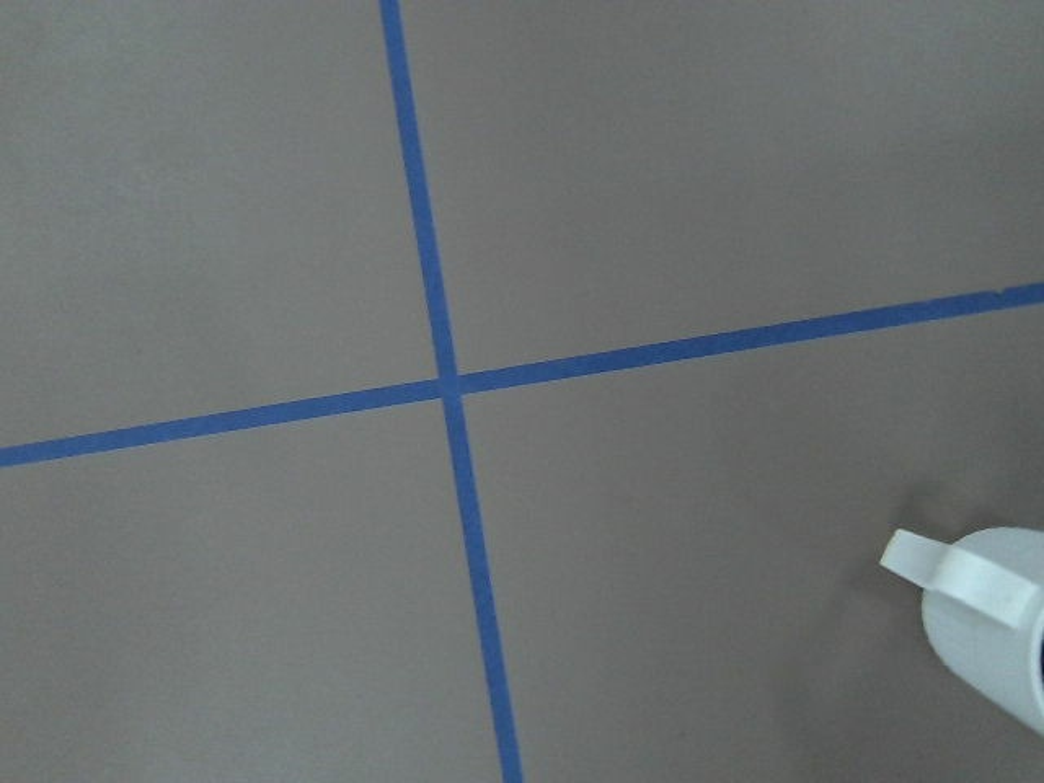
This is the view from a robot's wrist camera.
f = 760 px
[request] If the camera's axes are x right, y down, z forward, what are the coordinates of the handle relative to the camera, in metres?
[reply] [0.175, 0.072, 0.309]
